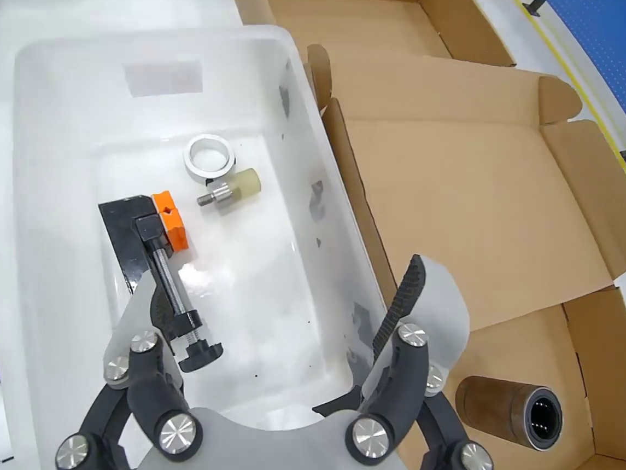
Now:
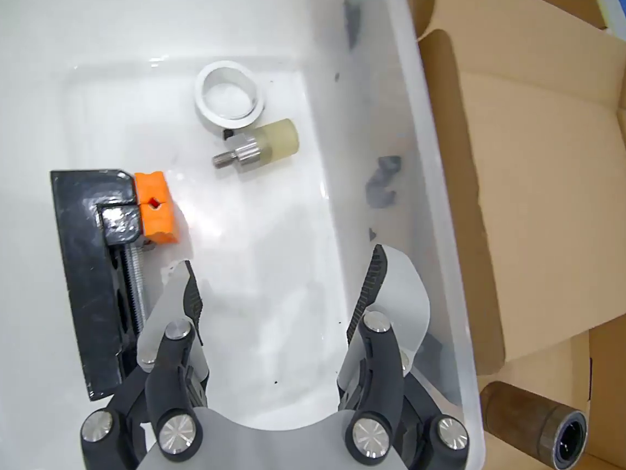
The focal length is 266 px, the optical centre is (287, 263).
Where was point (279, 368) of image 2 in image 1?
[257, 363]
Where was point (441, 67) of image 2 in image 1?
[341, 119]
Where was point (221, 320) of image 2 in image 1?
[207, 324]
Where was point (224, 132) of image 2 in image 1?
[206, 180]
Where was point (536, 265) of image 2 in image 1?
[464, 255]
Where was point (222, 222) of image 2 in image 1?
[207, 247]
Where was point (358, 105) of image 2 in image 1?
[296, 152]
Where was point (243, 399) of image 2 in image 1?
[227, 392]
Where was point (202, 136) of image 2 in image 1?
[192, 185]
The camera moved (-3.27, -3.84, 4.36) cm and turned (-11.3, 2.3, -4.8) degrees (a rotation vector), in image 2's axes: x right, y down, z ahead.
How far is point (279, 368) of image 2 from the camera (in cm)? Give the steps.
Match in image 1: (257, 363)
Lens distortion: small
With the camera's turn undone = (257, 363) rotated by (11.3, -2.3, 4.8) degrees = (242, 304)
Shift in y = 304 - 368 = -64 px
Pixels from centre = 304 - 263 = 41 px
Depth = (focal length * move down - pixels from centre * move ahead) / shift = (266 * (-3.84) - 41 * 4.36) / (-64) = (-1021.44 - 178.76) / (-64) = -1200.2 / (-64) = 18.8 cm
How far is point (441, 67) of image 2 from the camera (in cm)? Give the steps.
Match in image 1: (341, 119)
Lens distortion: too large to triangulate
Depth by eye: about 11.7 cm
